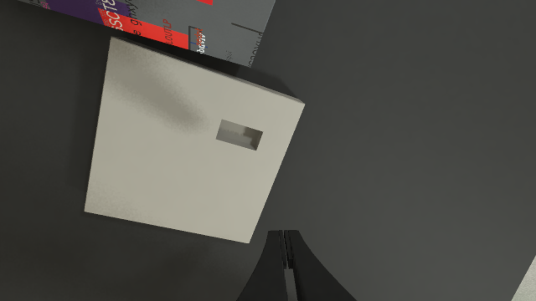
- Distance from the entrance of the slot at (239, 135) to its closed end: 0.010 m
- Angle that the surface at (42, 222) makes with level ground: 0°
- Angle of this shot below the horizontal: 67°
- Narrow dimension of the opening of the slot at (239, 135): 0.013 m
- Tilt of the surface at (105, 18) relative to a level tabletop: 51°
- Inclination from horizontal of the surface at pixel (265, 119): 0°
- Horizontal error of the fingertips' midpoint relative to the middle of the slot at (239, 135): 0.039 m
